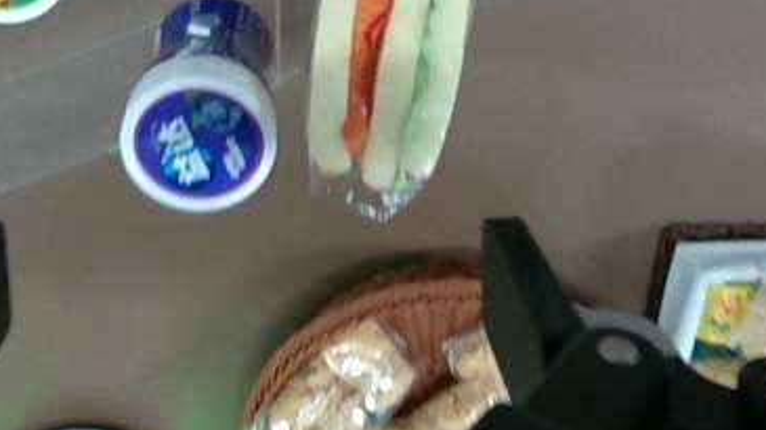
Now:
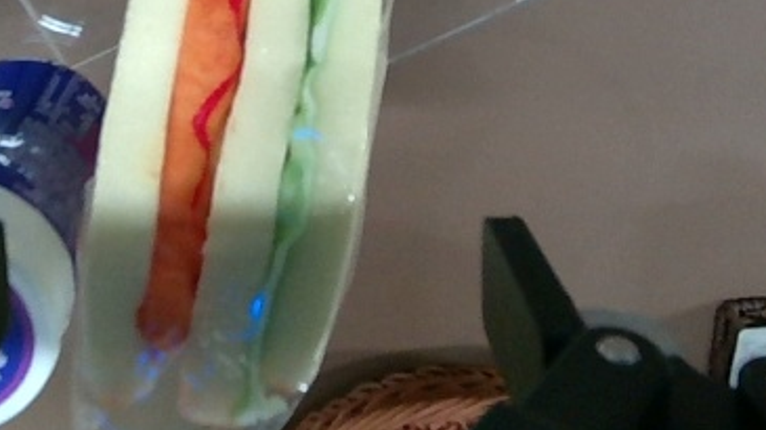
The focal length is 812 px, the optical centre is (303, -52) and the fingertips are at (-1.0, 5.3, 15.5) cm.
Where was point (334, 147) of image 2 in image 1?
[444, 53]
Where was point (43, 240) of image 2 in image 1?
[266, 96]
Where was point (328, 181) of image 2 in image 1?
[441, 73]
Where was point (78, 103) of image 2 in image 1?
[256, 26]
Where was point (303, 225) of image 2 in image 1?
[427, 93]
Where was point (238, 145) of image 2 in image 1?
[391, 45]
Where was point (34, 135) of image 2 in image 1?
[240, 42]
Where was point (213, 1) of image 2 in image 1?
out of view
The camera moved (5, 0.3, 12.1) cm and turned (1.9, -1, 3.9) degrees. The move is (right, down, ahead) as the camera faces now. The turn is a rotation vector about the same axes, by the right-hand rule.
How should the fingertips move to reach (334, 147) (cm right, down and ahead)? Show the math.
In image 1: (444, 53)
Lens distortion: small
Corrected for the turn = (444, 53) rotated by (-1.9, 1, -3.9) degrees = (467, 70)
Shift in x = 467 − 334 = 133 px
Pixels from centre = 467 − 303 = 164 px
Depth = (focal length × move right − pixels from centre × move ahead) / shift = (812 × 5 − 164 × 12.1) / 133 = (4060 − 1984.4) / 133 = 2075.6 / 133 = 15.6 cm
Right of the camera = (x − centre x) × depth / focal length = (334 − 303) × 15.6 / 812 = 0.6 cm
Down from the camera = (y − centre y) × depth / focal length = (147 − (-52)) × 15.6 / 812 = 3.8 cm
Offset = (right, down, depth) − fingertips = (0.6, 3.8, 15.6) − (-1.0, 5.3, 15.5) = (1.6, -1.5, 0.1) cm
Is that point where the fingertips would close? maybe
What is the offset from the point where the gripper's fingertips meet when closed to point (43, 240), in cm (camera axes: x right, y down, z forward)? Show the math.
In image 1: (266, 96)
Lens distortion: small
Corrected for the turn = (266, 96) rotated by (-1.9, 1, -3.9) degrees = (291, 126)
Shift in x = 291 − 43 = 248 px
Pixels from centre = 291 − 303 = -12 px
Depth = (focal length × move right − pixels from centre × move ahead) / shift = (812 × 5 − (-12) × 12.1) / 248 = (4060 − (-145.2)) / 248 = 4205.2 / 248 = 17.0 cm
Right of the camera = (x − centre x) × depth / focal length = (43 − 303) × 17.0 / 812 = -5.4 cm
Down from the camera = (y − centre y) × depth / focal length = (240 − (-52)) × 17.0 / 812 = 6.1 cm
Offset = (right, down, depth) − fingertips = (-5.4, 6.1, 17.0) − (-1.0, 5.3, 15.5) = (-4.4, 0.8, 1.5) cm
Is that point where the fingertips would close? maybe
